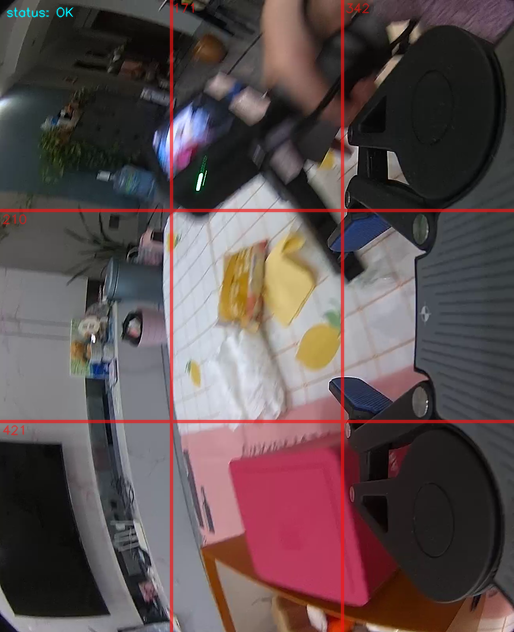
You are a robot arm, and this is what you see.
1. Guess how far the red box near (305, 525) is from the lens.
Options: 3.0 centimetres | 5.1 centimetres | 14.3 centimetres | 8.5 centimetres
14.3 centimetres
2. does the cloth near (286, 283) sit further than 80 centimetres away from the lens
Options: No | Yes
No
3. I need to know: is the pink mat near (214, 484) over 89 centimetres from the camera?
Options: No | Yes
No
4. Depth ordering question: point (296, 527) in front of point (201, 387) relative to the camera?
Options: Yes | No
Yes
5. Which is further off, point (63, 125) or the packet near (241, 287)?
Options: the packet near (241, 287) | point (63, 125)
point (63, 125)
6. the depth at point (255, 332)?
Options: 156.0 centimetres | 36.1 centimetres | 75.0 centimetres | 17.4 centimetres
36.1 centimetres
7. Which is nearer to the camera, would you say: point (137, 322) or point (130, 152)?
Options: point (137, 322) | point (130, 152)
point (137, 322)
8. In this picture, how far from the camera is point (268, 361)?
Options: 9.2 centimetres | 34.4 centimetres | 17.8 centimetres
34.4 centimetres
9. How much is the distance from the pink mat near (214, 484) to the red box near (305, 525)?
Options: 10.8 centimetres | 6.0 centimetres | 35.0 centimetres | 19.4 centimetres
35.0 centimetres
